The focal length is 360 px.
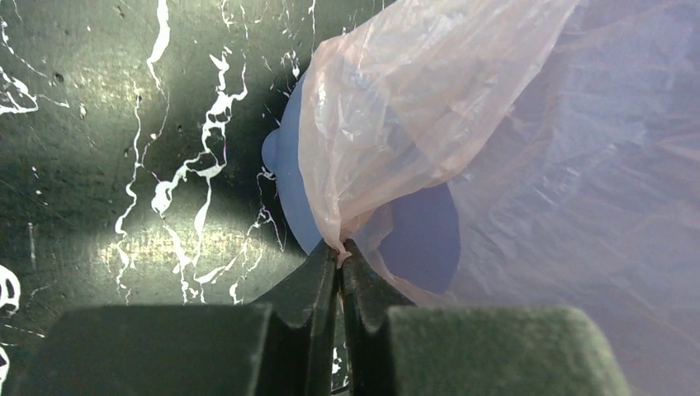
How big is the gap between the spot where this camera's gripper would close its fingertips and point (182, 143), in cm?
14.0

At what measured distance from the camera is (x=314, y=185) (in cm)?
13.0

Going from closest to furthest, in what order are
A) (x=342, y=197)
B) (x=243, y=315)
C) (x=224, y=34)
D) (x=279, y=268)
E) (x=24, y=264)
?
(x=243, y=315)
(x=342, y=197)
(x=24, y=264)
(x=224, y=34)
(x=279, y=268)

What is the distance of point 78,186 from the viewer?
0.199 m

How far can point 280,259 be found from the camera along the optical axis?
0.936 feet

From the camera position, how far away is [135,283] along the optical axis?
8.84 inches

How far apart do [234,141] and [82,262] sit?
0.117 metres

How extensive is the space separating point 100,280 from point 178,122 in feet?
0.352

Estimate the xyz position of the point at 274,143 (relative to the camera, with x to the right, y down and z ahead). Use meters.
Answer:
(-0.050, -0.042, 0.260)

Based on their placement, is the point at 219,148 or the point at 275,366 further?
the point at 219,148

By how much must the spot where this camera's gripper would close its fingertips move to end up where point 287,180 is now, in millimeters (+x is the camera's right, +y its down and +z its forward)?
(-36, -32, 95)

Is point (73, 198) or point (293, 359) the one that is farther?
point (73, 198)

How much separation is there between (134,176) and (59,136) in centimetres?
4.2

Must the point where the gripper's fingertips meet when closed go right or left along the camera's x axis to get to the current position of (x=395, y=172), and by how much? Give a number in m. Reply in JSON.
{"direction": "right", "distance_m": 0.022}

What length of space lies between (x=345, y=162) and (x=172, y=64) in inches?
6.19

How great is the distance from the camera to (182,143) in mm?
229

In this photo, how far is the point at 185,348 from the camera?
31mm

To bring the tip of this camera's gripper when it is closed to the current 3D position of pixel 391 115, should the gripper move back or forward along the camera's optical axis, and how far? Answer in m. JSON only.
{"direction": "back", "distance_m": 0.019}

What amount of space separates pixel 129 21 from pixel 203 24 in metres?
0.042

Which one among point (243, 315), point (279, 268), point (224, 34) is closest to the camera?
point (243, 315)

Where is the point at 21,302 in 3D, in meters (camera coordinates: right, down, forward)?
(-0.176, 0.055, 0.192)

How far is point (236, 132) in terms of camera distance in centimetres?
24.9

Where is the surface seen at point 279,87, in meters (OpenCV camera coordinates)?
(-0.048, -0.084, 0.264)

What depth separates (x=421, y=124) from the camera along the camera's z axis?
0.445 ft

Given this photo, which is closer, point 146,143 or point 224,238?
point 146,143

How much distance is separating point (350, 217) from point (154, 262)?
16.2cm

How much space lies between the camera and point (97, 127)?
0.658 ft
